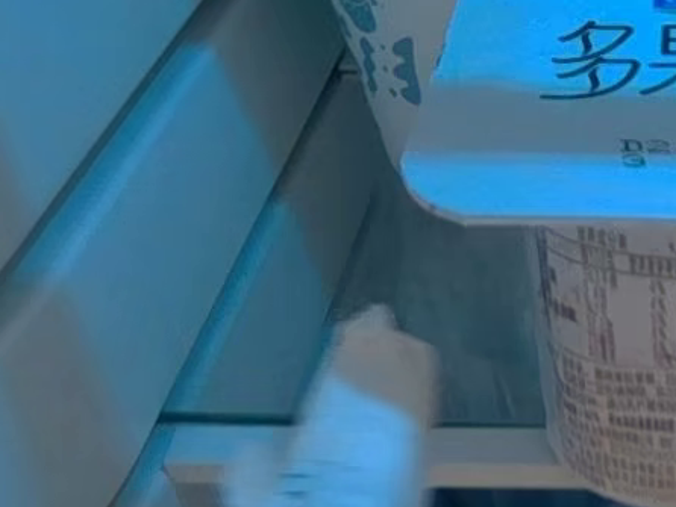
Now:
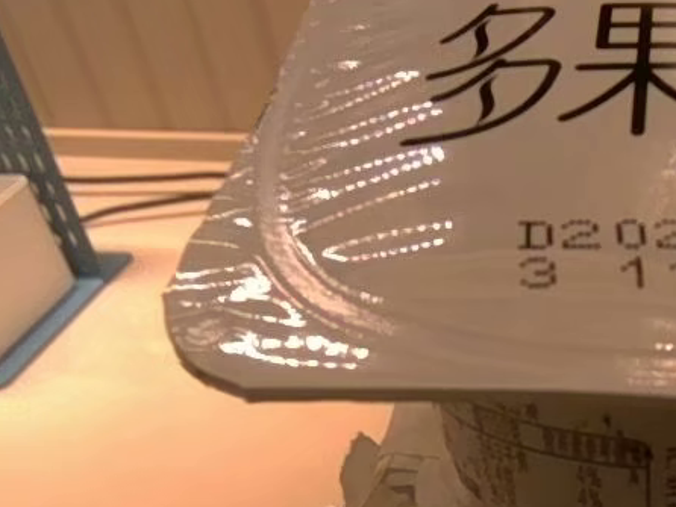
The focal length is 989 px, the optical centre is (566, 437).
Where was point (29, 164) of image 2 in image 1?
out of view
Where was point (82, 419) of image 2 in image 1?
out of view
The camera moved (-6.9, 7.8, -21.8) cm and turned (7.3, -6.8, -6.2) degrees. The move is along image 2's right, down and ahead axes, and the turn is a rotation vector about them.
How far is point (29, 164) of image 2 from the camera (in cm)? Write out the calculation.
In image 1: out of view, so can't triangulate
Depth by eye ≈ 78.4 cm
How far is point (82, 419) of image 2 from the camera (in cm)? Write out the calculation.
In image 1: out of view, so can't triangulate
Depth by eye ≈ 70.7 cm
